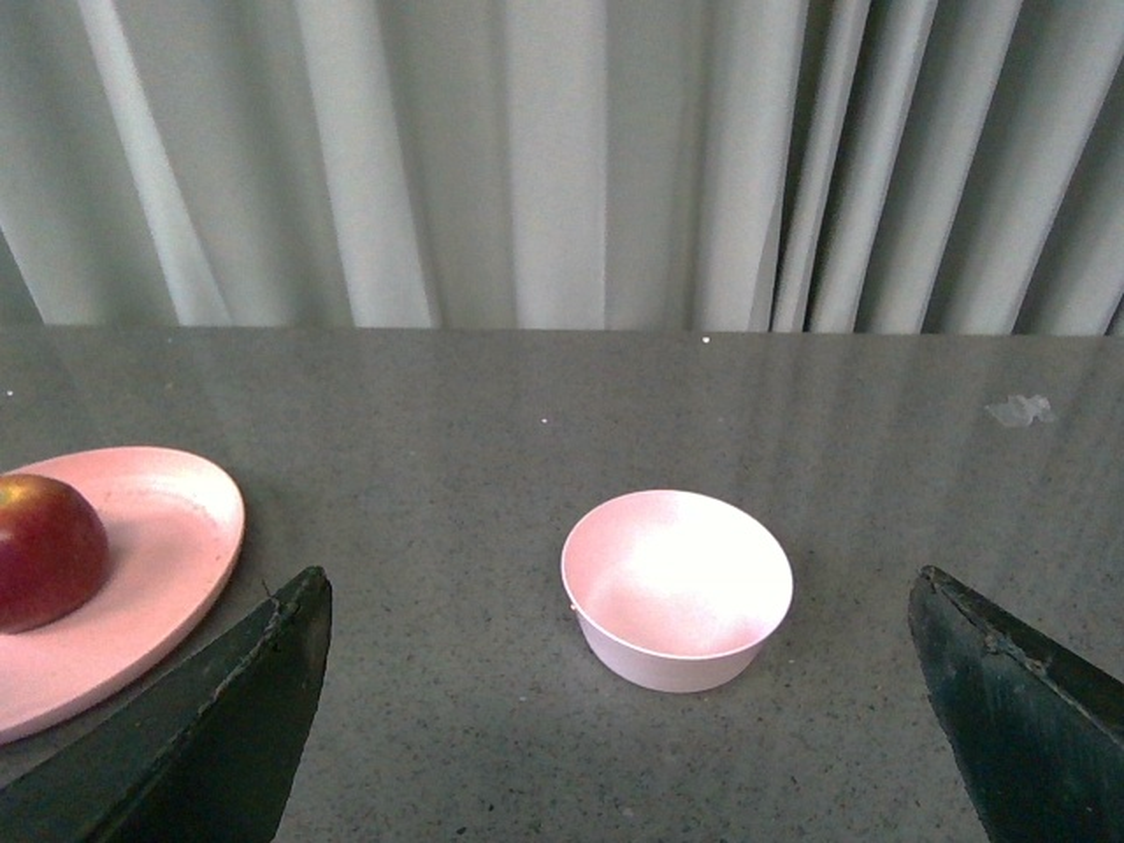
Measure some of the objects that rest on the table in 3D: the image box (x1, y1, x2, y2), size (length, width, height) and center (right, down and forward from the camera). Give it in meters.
pink cup: [562, 490, 794, 692], [0.120, 0.119, 0.039], [0.064, 0.097, 0.392] m

